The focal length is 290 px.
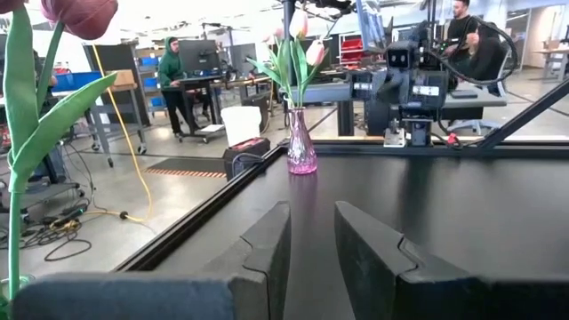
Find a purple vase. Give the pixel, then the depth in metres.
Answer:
(300, 152), 0.634 metres

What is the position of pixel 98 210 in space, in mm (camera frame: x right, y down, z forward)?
(-1636, 412, 2472)

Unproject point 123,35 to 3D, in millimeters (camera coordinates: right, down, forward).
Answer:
(-2839, -2210, 4935)

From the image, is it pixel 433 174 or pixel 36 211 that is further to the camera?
pixel 36 211

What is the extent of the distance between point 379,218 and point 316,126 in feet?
11.771

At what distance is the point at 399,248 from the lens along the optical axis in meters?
0.068

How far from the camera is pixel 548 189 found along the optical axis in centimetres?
47.7

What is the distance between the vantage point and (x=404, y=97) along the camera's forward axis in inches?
20.93

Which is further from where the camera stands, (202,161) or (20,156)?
(202,161)

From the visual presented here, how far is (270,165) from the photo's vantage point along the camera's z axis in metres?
0.721

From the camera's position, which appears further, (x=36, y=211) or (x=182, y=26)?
(x=182, y=26)

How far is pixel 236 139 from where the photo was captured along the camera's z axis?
129.29 inches

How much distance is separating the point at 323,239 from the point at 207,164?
3.095 metres

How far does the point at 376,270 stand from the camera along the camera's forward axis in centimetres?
6.8

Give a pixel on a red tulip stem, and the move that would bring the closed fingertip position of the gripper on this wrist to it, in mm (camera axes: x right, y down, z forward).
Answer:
[16,141], offset (-171, -31, 59)

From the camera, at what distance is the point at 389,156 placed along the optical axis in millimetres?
692

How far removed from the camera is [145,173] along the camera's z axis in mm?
3250

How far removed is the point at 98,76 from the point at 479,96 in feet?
12.466

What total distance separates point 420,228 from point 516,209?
0.159 meters
